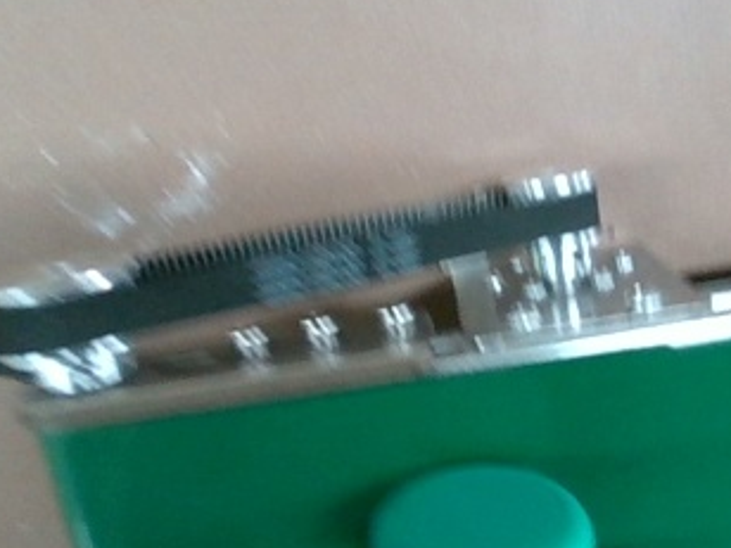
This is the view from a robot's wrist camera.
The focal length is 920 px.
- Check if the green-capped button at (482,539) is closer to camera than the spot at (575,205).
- yes
